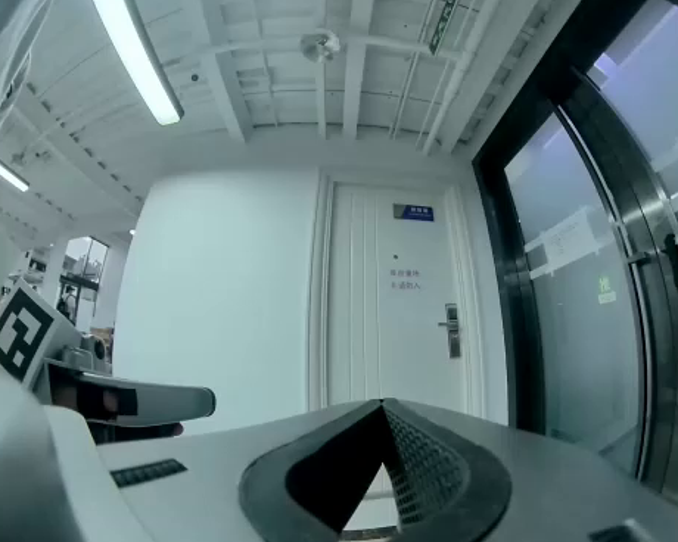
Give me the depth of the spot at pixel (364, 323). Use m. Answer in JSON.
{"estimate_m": 1.248}
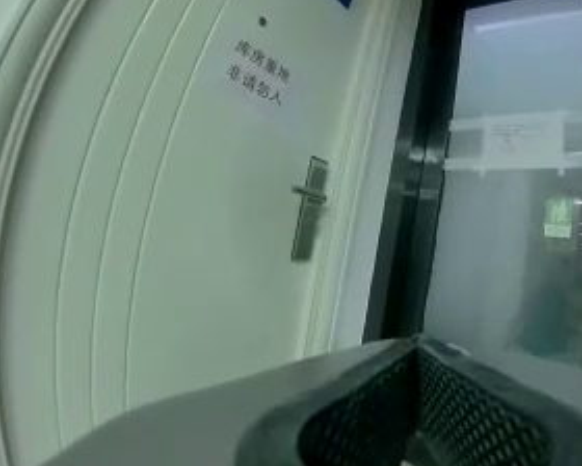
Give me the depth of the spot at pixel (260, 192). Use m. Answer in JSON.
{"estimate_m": 0.931}
